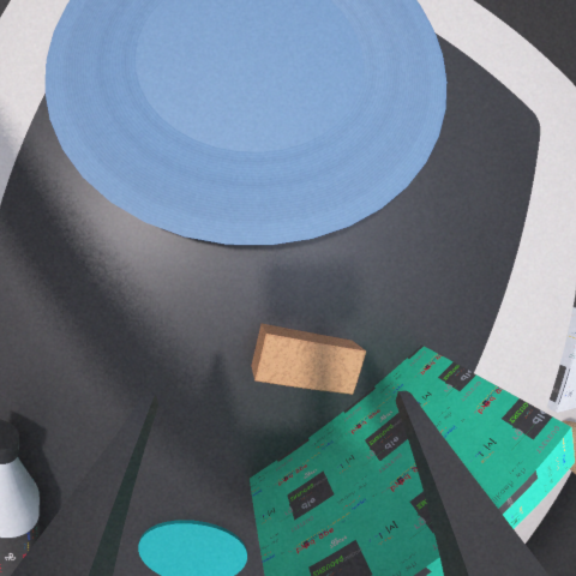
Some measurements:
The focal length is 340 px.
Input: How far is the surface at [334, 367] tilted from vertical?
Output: 90°
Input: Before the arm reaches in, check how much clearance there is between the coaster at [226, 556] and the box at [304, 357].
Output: 13.4 cm
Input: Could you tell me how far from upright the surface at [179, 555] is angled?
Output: 90°
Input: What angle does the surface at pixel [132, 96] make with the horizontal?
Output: 18°
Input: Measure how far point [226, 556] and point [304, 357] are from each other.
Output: 19.0 cm
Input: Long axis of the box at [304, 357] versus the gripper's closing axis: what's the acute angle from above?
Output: 14°
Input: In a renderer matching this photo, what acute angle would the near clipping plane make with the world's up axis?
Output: 77°
